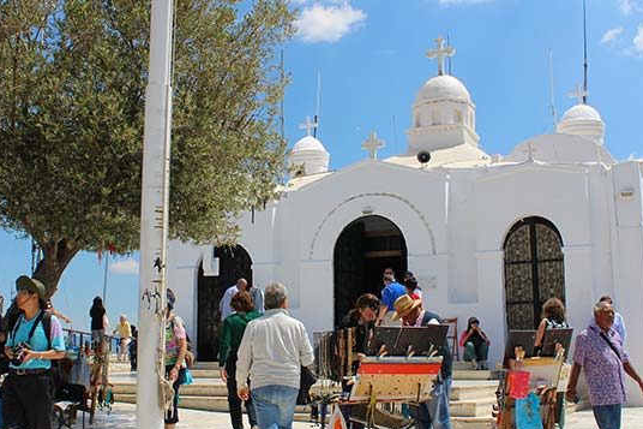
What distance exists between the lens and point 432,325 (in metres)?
6.95

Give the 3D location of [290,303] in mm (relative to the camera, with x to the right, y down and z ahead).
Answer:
(-688, 2000, 17397)

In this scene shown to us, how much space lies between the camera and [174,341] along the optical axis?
25.9ft

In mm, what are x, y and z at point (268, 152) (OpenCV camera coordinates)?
(-727, -849, 10540)

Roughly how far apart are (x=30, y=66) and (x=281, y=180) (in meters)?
3.82

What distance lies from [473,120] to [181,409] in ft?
45.6

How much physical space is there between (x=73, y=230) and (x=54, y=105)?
4.62ft

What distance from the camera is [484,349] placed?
14.8 meters

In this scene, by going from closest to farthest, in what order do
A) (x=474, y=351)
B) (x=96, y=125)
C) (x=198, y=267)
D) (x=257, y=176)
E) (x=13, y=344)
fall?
(x=13, y=344) < (x=96, y=125) < (x=257, y=176) < (x=474, y=351) < (x=198, y=267)

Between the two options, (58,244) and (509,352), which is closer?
(509,352)

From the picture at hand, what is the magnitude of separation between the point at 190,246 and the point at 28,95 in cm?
965

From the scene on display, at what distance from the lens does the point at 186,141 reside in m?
8.97

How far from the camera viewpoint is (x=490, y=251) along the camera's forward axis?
15.6 m

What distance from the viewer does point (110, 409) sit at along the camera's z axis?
10.7 m

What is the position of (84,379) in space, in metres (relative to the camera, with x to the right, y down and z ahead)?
(-2.50, 1.74, 8.17)

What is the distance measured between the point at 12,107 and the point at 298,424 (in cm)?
528

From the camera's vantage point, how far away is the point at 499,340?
49.7 feet

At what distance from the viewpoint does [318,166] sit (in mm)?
25589

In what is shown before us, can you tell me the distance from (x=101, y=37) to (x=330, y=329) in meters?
9.32

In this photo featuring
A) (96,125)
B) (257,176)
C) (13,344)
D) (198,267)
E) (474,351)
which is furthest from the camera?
(198,267)

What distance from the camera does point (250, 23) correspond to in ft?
33.6

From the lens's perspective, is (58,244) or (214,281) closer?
(58,244)

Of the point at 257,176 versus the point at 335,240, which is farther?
the point at 335,240
